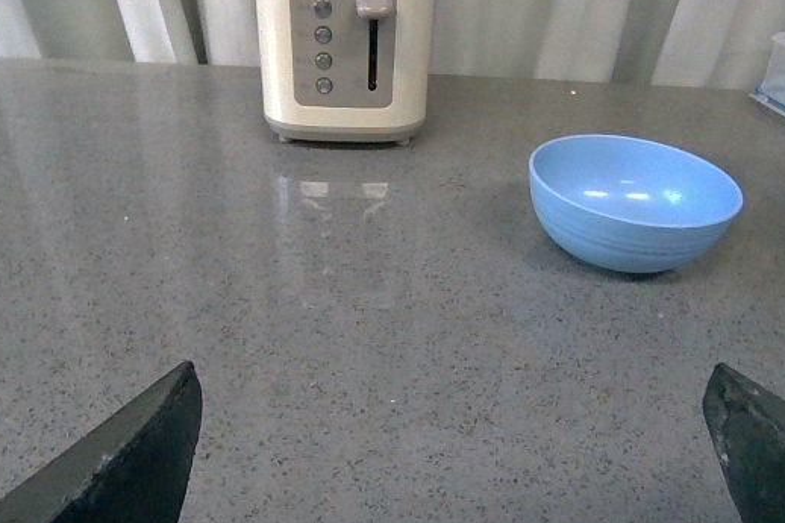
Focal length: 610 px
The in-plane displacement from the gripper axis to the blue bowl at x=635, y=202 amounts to 18.1 centimeters to the right and 12.6 centimeters down.
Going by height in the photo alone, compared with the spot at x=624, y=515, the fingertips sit higher.
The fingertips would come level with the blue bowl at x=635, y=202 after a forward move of 34.5 centimeters.
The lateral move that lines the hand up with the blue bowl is 18.1 centimeters to the right.
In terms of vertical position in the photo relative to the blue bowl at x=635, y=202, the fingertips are further down.
